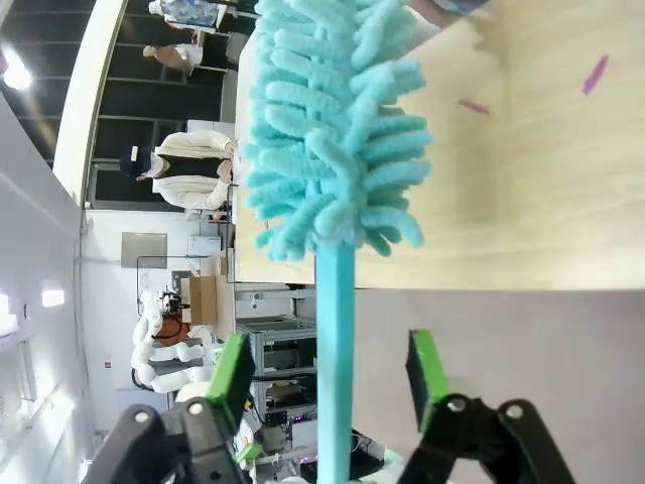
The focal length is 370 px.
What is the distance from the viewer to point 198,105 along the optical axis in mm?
5746

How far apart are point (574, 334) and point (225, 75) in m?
6.757

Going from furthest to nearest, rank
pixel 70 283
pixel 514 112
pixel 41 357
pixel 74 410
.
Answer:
pixel 70 283, pixel 74 410, pixel 41 357, pixel 514 112

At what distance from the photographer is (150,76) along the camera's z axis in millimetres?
5285

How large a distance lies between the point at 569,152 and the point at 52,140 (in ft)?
20.280

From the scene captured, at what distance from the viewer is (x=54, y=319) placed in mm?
3646

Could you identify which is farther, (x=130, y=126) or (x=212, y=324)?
(x=130, y=126)

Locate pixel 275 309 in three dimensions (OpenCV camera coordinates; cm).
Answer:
(-41.6, 54.1, 320.2)

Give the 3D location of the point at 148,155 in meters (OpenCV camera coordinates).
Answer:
(-0.984, -0.526, 1.857)

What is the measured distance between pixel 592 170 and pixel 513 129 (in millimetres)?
58

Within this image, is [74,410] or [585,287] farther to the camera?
[74,410]

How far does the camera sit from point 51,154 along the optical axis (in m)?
4.347

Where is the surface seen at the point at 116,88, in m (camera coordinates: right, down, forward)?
(-3.458, -2.694, 5.009)

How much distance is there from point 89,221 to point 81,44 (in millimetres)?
3003

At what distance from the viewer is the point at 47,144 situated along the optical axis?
429.1 cm

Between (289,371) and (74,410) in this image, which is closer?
(289,371)

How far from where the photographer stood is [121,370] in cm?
523.2

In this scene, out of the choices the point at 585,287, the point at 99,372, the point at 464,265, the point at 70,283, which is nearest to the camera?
the point at 585,287

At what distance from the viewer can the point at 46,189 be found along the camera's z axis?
3463 mm

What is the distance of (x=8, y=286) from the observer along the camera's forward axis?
7.917ft

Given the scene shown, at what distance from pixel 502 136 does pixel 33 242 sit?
4.376 meters

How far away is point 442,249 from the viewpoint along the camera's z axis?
24.3cm

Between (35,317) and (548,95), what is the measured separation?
4434 millimetres
